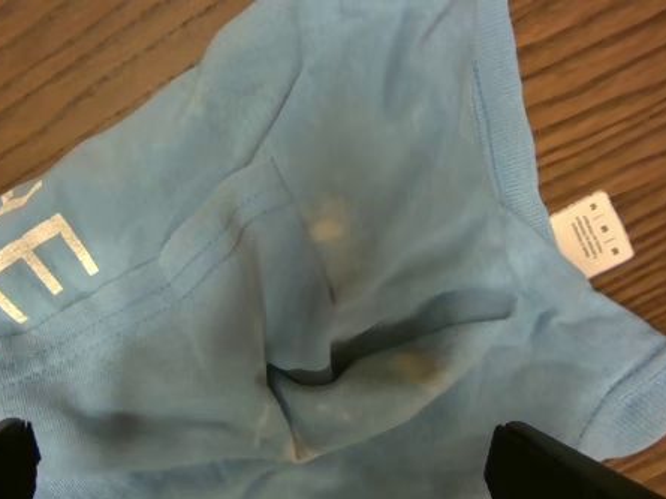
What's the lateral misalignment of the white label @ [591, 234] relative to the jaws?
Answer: 4.6 in to the right
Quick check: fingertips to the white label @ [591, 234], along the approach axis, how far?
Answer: 3.5 in
